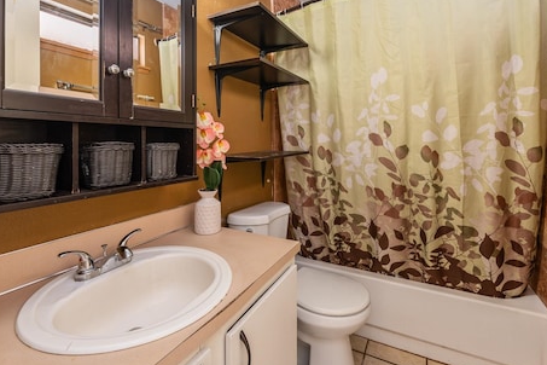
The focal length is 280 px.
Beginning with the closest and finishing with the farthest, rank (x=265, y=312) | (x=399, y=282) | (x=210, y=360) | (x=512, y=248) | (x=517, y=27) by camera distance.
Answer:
(x=210, y=360) < (x=265, y=312) < (x=517, y=27) < (x=512, y=248) < (x=399, y=282)

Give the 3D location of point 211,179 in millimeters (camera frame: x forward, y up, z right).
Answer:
(1224, 24, -264)

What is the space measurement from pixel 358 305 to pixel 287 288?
1.64 ft

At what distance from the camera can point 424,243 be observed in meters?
1.56

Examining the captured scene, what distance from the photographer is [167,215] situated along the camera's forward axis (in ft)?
3.97

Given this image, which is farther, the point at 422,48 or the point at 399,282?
the point at 399,282

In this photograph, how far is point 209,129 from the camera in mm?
1157

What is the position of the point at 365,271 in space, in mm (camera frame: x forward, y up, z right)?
(1757, -530, 570)

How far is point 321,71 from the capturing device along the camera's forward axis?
1.66m

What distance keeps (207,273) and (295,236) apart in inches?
43.1

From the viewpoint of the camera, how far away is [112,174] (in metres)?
0.82

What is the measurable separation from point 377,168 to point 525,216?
0.71m

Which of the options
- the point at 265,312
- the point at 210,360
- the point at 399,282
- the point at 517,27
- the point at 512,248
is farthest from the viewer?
the point at 399,282

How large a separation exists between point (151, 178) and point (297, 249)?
0.58m

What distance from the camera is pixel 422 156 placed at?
146 cm

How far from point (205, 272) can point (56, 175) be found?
0.51 m

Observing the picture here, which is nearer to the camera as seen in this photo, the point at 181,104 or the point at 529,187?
the point at 181,104

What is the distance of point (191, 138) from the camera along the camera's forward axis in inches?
41.4

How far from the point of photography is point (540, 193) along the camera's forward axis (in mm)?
1262

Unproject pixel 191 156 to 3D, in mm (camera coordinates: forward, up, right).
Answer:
(1053, 106, -305)

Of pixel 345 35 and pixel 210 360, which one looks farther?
pixel 345 35

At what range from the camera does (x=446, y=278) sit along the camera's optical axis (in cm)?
154

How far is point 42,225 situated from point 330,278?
1.28 metres
